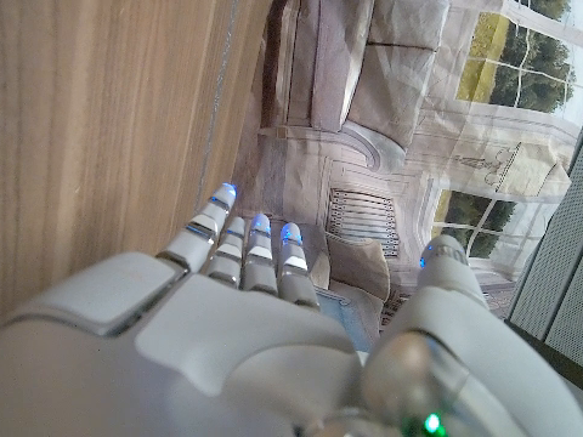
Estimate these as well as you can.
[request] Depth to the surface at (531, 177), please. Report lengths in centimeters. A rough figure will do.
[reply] 65
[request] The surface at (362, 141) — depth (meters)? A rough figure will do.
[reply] 0.66
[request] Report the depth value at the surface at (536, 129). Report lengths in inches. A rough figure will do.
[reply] 24
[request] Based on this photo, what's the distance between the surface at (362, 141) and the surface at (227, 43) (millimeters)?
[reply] 378
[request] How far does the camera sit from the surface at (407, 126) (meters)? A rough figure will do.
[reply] 0.64
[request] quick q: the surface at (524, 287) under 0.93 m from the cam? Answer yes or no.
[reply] No
